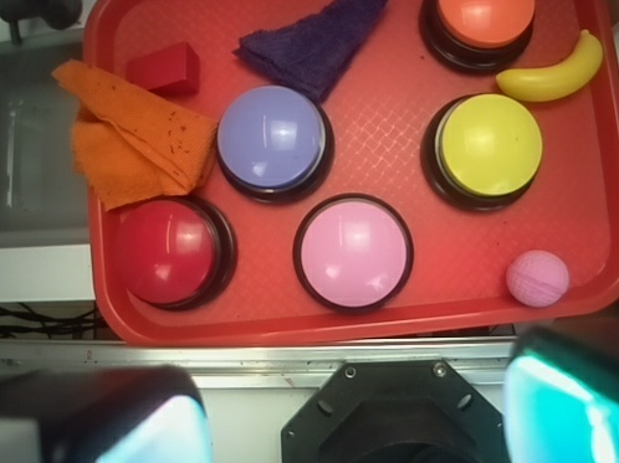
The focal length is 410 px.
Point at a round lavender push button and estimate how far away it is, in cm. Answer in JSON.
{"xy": [271, 139], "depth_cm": 27.9}
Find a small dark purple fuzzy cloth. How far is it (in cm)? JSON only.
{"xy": [316, 42], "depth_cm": 29.9}
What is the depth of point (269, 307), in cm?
30.1
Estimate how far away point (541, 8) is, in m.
0.323
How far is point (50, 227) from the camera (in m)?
0.307
